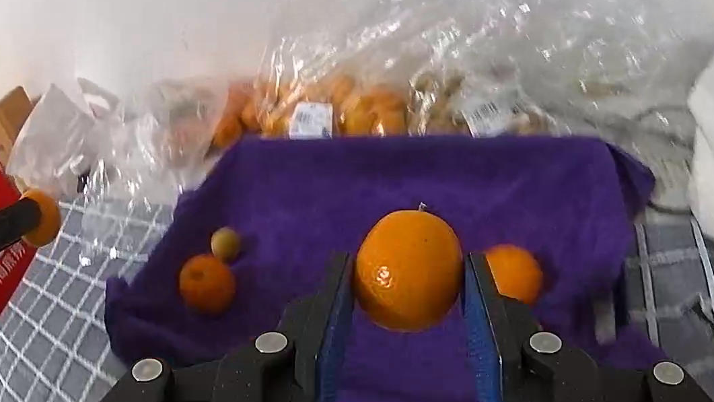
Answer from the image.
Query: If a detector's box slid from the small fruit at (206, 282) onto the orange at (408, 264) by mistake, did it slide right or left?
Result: right
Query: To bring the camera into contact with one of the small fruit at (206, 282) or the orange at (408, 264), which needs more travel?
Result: the small fruit
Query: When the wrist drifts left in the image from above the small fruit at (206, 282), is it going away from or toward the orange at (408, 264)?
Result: away from
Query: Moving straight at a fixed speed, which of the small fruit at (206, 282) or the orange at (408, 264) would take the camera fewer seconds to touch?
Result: the orange
